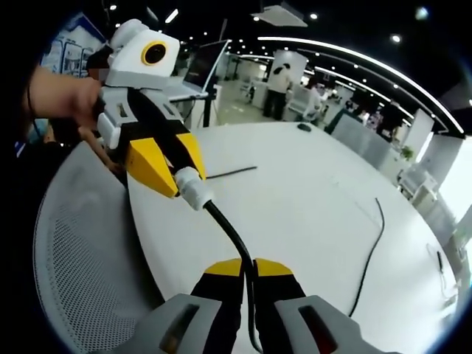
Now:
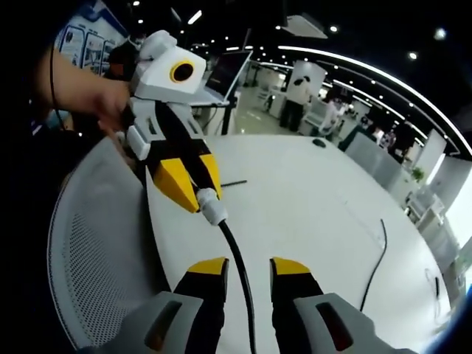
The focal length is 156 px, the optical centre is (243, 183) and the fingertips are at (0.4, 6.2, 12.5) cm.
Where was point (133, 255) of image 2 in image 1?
[121, 262]
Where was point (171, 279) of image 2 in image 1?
[162, 283]
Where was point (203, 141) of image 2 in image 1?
[180, 121]
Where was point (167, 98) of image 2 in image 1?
[140, 83]
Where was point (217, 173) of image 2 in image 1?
[197, 152]
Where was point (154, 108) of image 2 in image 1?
[126, 94]
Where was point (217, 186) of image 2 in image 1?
[198, 165]
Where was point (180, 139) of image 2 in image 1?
[154, 120]
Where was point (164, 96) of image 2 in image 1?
[136, 82]
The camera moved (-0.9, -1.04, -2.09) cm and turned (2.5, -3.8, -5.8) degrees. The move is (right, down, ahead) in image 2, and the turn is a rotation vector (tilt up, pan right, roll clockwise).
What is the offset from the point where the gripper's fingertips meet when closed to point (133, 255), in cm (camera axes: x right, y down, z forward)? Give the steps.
Match in image 1: (121, 262)
Lens distortion: too large to triangulate
Estimated depth ≈ 20.8 cm
Right of the camera ≈ -19.8 cm
Down from the camera ≈ 13.0 cm
From the fingertips = (right, down, depth) − fingertips = (-19.8, 13.0, 20.8) − (0.4, 6.2, 12.5) = (-20.2, 6.8, 8.3) cm
Between the fingers? no
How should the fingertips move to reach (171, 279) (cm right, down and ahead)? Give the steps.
Match in image 1: (162, 283)
Lens distortion: too large to triangulate
Estimated depth ≈ 21.0 cm
Right of the camera ≈ -12.2 cm
Down from the camera ≈ 16.3 cm
From the fingertips = (right, down, depth) − fingertips = (-12.2, 16.3, 21.0) − (0.4, 6.2, 12.5) = (-12.6, 10.1, 8.5) cm
Between the fingers? no
